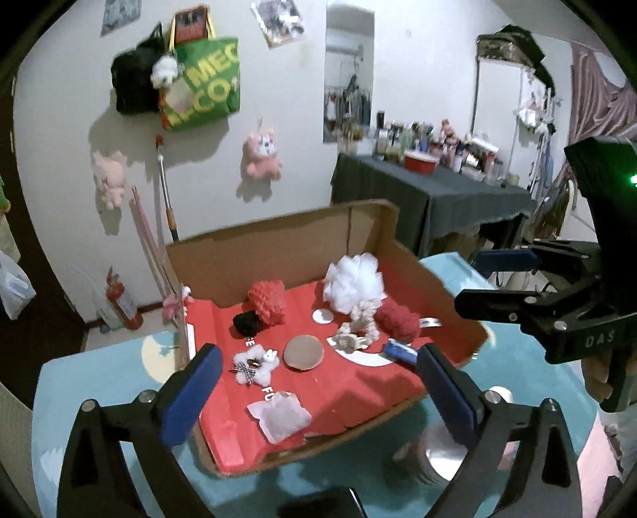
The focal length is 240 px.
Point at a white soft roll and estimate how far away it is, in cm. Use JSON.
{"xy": [352, 281], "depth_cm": 35.1}
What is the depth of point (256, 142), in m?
0.962
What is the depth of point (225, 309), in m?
0.377
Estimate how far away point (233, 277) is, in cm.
35.5
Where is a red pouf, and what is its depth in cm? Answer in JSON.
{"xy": [266, 295], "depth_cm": 33.5}
